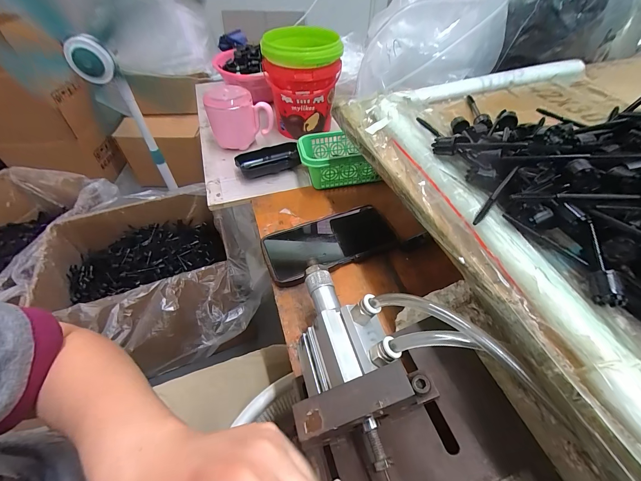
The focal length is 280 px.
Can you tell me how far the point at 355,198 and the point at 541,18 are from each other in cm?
35.8

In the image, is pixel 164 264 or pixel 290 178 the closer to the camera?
pixel 290 178

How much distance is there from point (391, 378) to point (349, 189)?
32.9 centimetres

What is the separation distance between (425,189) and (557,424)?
0.186 m

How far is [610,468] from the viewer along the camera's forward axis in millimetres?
126

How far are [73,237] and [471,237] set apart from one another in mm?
981

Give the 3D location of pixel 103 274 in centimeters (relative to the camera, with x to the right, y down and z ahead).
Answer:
(-58.4, 9.2, 76.4)

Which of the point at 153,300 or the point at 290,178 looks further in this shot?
the point at 153,300

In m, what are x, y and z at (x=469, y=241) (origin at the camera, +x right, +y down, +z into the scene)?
(0.099, 0.001, 0.190)

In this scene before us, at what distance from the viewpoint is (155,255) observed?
792mm

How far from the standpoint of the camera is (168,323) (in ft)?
2.007

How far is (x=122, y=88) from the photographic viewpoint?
82.2 centimetres

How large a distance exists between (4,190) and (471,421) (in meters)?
1.431

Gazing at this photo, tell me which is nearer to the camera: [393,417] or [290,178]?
[393,417]

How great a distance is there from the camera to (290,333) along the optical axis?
294mm

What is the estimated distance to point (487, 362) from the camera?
0.743ft

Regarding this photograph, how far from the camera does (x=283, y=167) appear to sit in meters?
0.474

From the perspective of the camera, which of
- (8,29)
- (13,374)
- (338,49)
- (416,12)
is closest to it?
(13,374)

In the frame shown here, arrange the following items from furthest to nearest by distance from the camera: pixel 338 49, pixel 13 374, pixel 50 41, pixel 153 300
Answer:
pixel 50 41, pixel 153 300, pixel 338 49, pixel 13 374

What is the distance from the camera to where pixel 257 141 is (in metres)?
0.552

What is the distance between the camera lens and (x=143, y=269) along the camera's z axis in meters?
0.759

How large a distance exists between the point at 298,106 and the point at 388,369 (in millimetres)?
459

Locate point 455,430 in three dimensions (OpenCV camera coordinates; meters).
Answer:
(0.094, 0.132, 0.197)
